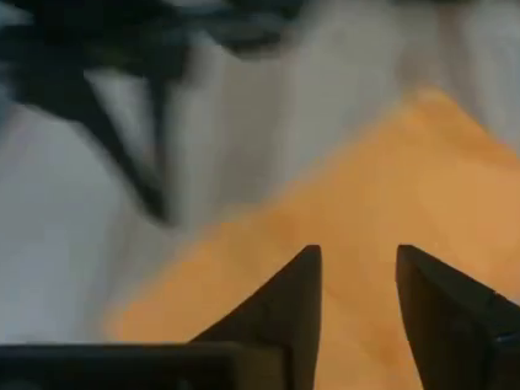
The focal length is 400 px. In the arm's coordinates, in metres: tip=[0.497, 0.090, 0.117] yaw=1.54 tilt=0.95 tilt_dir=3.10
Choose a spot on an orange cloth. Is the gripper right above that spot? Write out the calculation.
Orange cloth: pixel (427, 187)
Where the gripper would land: (338, 357)
Gap right in the image ~ 0.065 m
Gap up in the image ~ 0.112 m
Image right, in the arm's axes = (cos(yaw), sin(yaw)) = (cos(1.54), sin(1.54)) = (0.031, 1.000)
Image up, in the arm's axes = (-sin(yaw), cos(yaw)) = (-1.000, 0.031)
Move = gap right * image right + gap up * image up = 0.065 * (0.031, 1.000) + 0.112 * (-1.000, 0.031) = (-0.110, 0.068) m
Goal = tip + move = (0.497, 0.090) + (-0.110, 0.068) = (0.387, 0.158) m
Distance to move = sqrt((-0.110)**2 + 0.068**2) = 0.129 m
Lined up (within 0.02 m)? 0.129 >= 0.02, so no
